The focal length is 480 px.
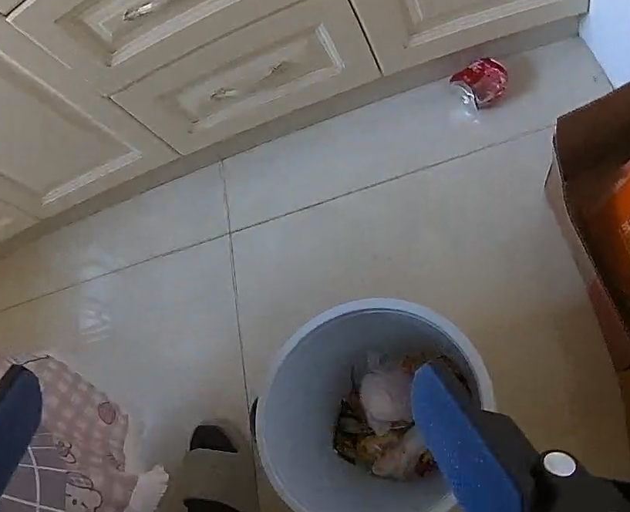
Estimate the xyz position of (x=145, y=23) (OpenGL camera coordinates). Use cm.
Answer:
(-22.2, 32.0, -56.6)

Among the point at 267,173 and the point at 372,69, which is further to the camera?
the point at 267,173

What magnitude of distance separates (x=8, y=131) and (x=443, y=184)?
75.8 cm

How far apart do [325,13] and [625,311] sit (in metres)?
0.592

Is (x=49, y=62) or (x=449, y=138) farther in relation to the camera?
(x=449, y=138)

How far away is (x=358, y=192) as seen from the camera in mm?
827

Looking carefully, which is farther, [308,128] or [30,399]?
[308,128]

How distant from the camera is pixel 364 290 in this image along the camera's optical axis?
772 mm

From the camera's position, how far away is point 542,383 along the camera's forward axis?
2.067ft

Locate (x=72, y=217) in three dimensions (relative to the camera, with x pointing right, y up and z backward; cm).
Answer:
(-57.6, 9.2, -102.9)

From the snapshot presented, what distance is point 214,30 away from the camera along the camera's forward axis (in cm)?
60.8

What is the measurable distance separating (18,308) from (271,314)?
72.8 cm

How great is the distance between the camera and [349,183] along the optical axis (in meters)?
0.837

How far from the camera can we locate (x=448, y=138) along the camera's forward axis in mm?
797

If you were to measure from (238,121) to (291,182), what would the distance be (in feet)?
0.493

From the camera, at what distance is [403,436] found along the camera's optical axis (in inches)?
24.72

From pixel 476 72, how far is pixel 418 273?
36.6cm

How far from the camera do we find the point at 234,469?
0.698 meters

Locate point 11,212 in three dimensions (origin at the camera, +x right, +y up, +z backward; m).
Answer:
(-0.691, 0.097, -0.928)

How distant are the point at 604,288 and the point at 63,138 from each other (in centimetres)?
86.2

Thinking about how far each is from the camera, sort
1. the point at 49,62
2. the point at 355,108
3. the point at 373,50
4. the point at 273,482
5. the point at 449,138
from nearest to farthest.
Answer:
1. the point at 273,482
2. the point at 49,62
3. the point at 373,50
4. the point at 449,138
5. the point at 355,108

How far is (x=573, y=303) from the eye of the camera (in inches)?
25.51

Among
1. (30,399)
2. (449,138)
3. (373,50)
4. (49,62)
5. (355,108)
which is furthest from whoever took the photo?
(355,108)
